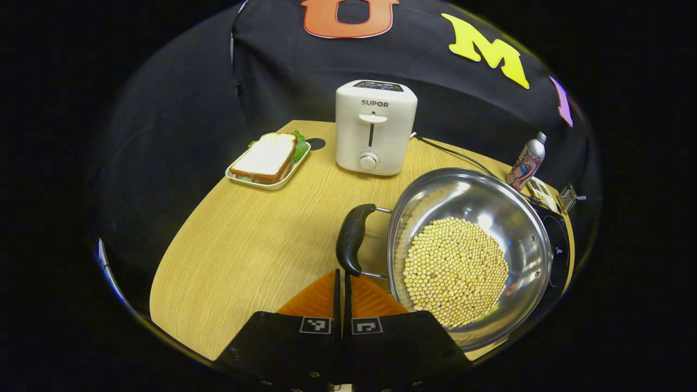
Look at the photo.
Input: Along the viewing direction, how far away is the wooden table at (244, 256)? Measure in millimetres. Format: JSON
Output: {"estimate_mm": 184}
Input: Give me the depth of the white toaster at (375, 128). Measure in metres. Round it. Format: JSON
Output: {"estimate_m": 0.22}
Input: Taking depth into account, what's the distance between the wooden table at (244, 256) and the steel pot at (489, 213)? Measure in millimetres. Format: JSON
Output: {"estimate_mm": 364}
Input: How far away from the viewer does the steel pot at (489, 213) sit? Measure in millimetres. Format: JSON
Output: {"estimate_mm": 209}
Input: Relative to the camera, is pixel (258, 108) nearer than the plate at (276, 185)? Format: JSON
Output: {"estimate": false}
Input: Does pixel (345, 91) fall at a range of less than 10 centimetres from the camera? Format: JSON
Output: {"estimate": false}
